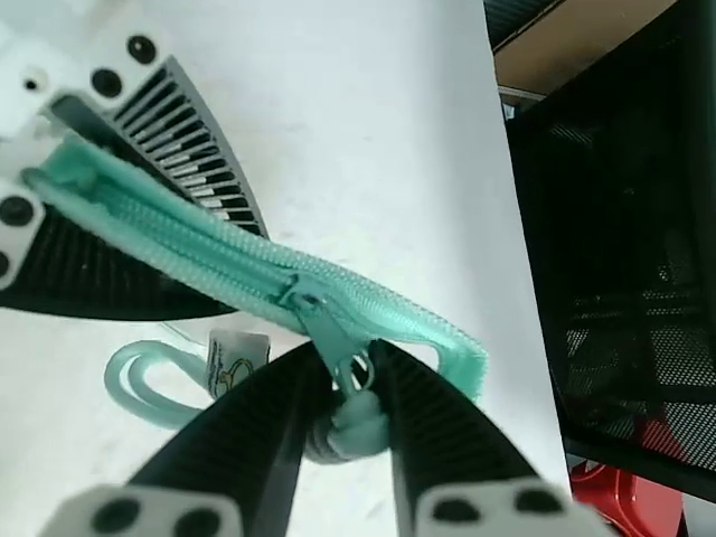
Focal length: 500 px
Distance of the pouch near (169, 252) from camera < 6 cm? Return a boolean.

False

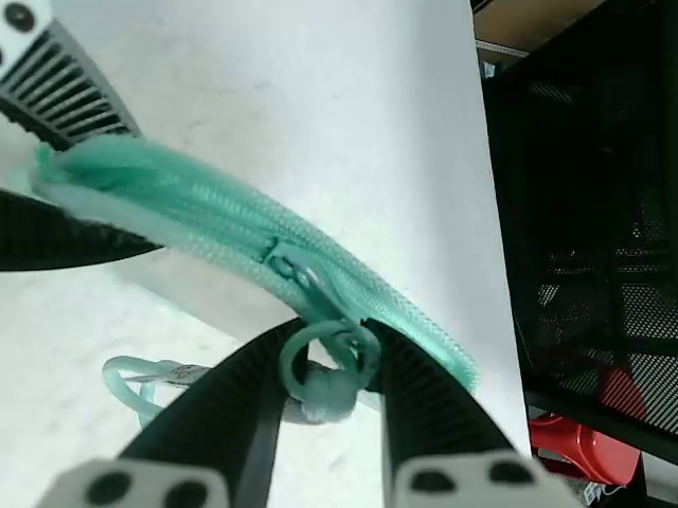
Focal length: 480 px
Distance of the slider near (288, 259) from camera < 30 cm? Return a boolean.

True

